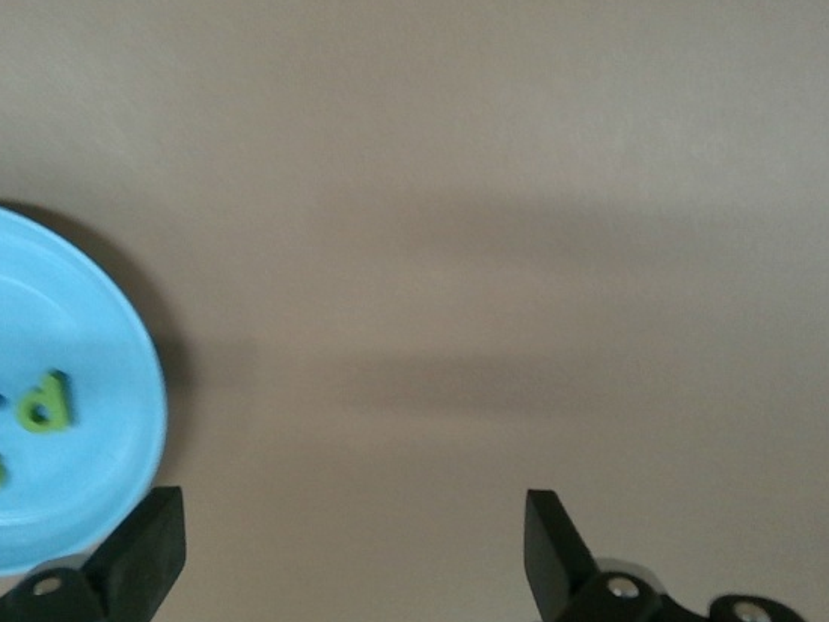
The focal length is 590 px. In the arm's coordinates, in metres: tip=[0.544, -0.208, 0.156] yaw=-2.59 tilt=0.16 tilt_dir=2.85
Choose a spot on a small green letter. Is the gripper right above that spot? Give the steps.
Small green letter: at (42, 408)
Spot straight below the gripper: (340, 355)
Error right in the image ~ -0.159 m
Error up in the image ~ -0.020 m
Image right, in the arm's axes = (cos(yaw), sin(yaw)) = (cos(-2.59), sin(-2.59)) = (-0.852, -0.524)
Image up, in the arm's axes = (-sin(yaw), cos(yaw)) = (0.524, -0.852)
Move = error right * image right + error up * image up = -0.159 * (-0.852, -0.524) + (-0.020) * (0.524, -0.852) = (0.125, 0.100) m
New position = tip + move = (0.544, -0.208) + (0.125, 0.100) = (0.669, -0.108) m
Distance to move = sqrt(0.125**2 + 0.100**2) = 0.160 m
Lined up (within 0.02 m)? 0.160 >= 0.02, so no
